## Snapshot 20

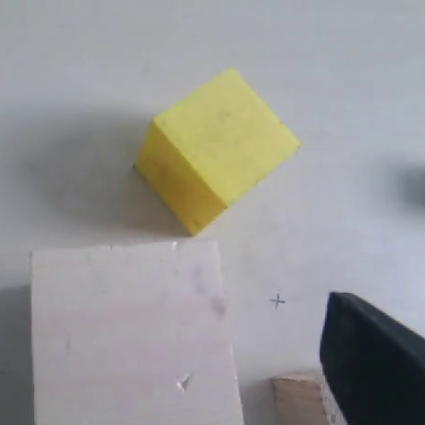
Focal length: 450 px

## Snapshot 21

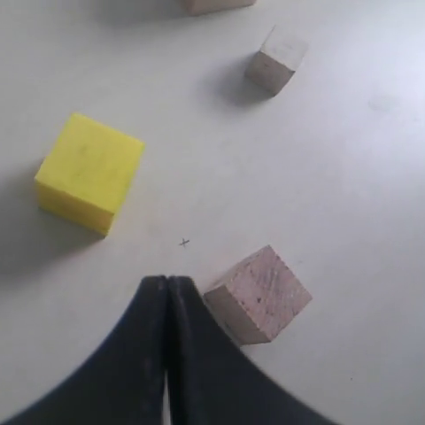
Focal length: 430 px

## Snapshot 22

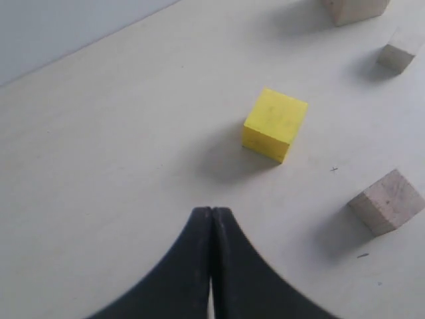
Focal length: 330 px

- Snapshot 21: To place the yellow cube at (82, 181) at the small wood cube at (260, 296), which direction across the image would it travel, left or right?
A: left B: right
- B
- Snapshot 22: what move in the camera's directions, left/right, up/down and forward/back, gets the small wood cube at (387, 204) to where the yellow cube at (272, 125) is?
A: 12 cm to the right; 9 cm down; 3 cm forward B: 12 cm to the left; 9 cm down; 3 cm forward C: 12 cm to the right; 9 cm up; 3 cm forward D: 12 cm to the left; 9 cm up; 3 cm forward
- D
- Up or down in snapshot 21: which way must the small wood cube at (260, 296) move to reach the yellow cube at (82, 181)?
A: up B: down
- A
